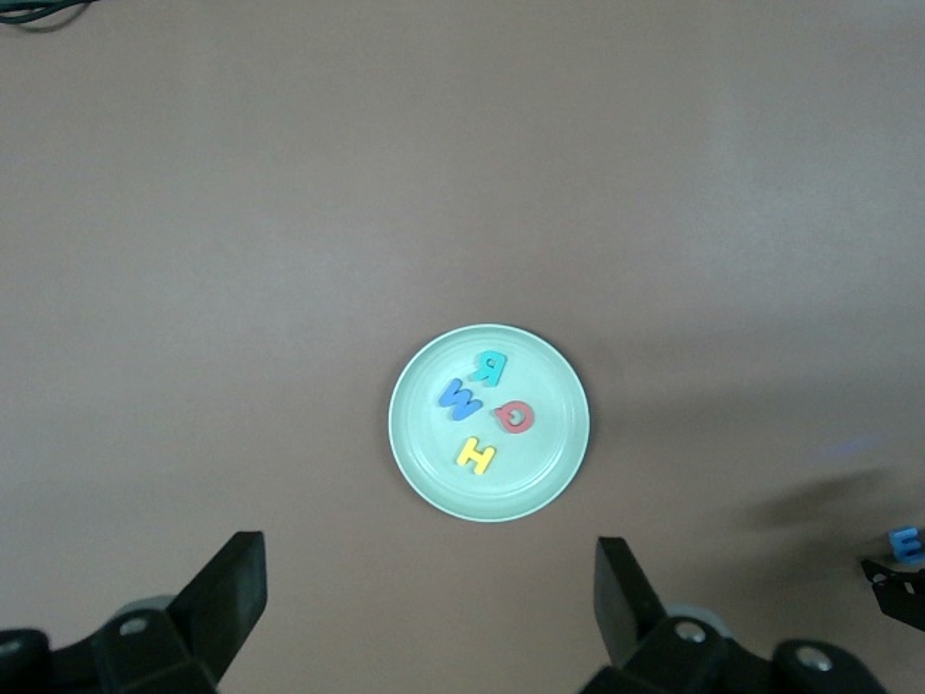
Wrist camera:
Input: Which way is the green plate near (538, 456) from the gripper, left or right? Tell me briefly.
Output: It's right for the green plate near (538, 456).
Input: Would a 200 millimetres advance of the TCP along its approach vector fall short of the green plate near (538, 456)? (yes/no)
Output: yes
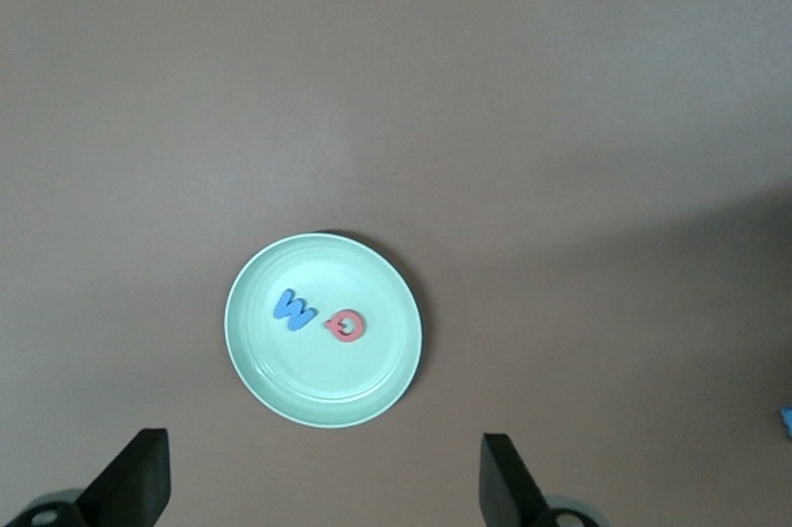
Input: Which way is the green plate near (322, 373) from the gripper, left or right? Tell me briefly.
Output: It's left for the green plate near (322, 373).
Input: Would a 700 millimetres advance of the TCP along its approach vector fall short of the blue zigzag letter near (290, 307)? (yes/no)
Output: no
